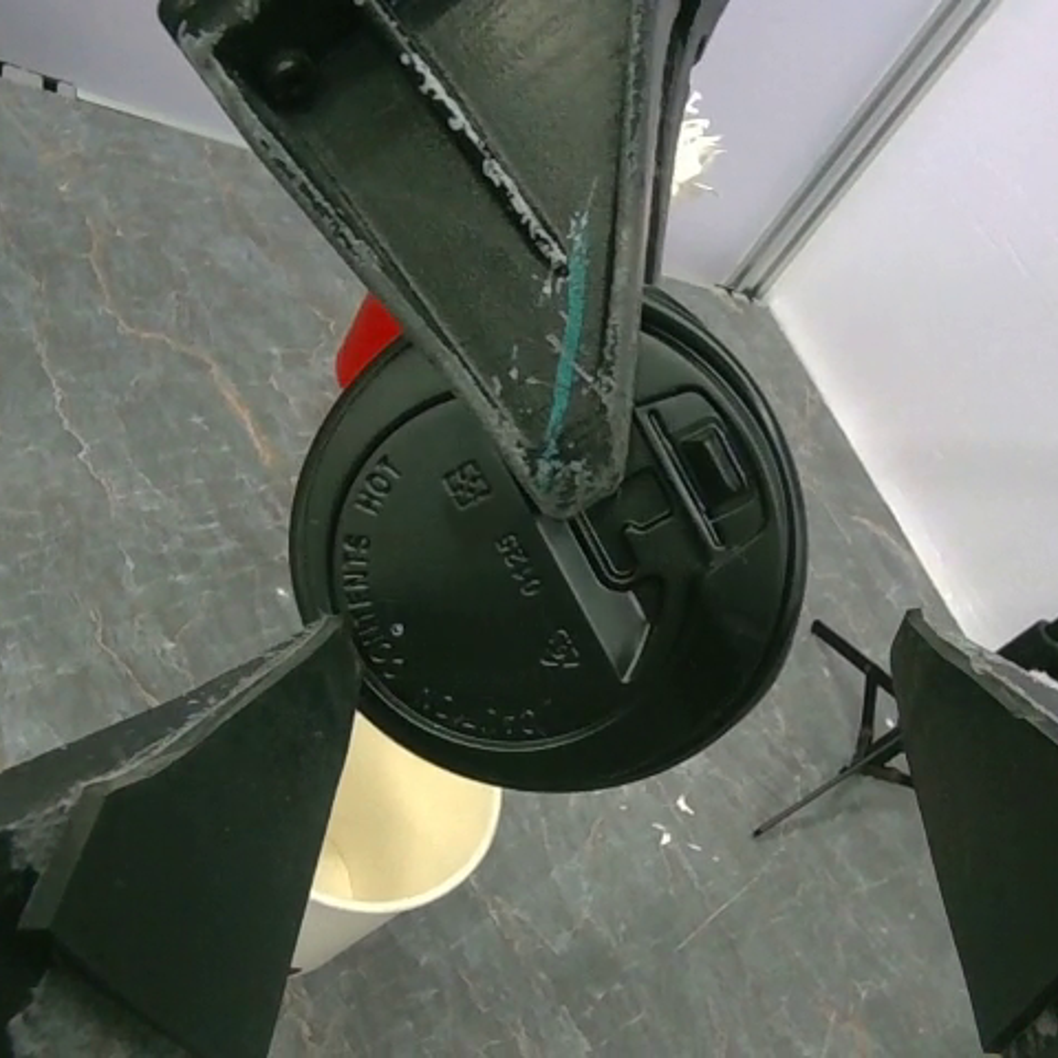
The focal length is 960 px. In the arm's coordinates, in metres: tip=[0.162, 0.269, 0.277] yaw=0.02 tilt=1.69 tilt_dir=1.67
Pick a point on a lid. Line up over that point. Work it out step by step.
Lid: at (576, 640)
Where the gripper would land: (622, 639)
Gap right in the image ≈ -0.006 m
Gap up in the image ≈ 0.000 m
Image right, in the arm's axes = (cos(yaw), sin(yaw)) = (cos(0.02), sin(0.02)) = (1.000, 0.020)
Image up, in the arm's axes = (-sin(yaw), cos(yaw)) = (-0.020, 1.000)
Move = gap right × image right + gap up × image up = -0.006 × (1.000, 0.020) + 0.000 × (-0.020, 1.000) = (-0.006, 0.000) m
New position = tip + move = (0.162, 0.269) + (-0.006, 0.000) = (0.156, 0.269) m
Length of the move = √((-0.006)² + 0.000²) = 0.006 m
Lined up to begin with (within 0.02 m)? 0.006 < 0.02, so yes
